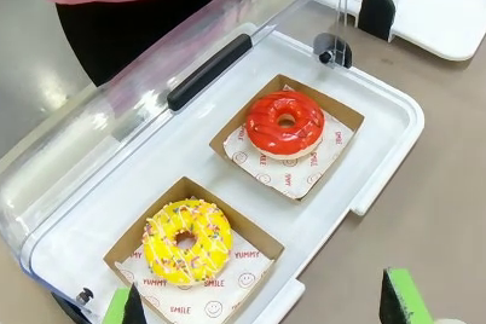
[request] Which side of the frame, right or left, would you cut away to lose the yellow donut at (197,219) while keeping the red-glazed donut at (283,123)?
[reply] left
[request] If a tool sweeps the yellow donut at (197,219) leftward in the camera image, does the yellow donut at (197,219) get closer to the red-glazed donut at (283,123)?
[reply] no
